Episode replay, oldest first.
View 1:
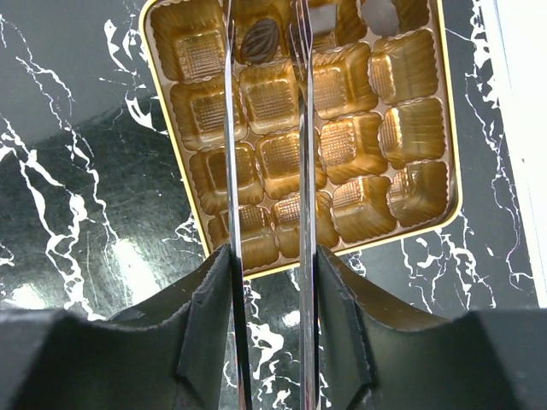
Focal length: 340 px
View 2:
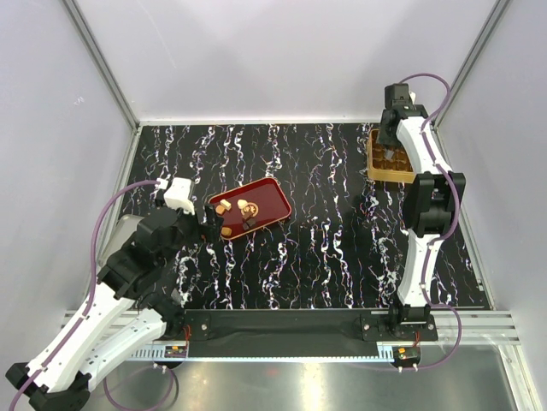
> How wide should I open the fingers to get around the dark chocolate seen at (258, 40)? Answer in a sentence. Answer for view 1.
I'd put it at 0.9 inches.
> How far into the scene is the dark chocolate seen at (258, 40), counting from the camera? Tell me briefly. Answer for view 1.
9.0 inches or so.
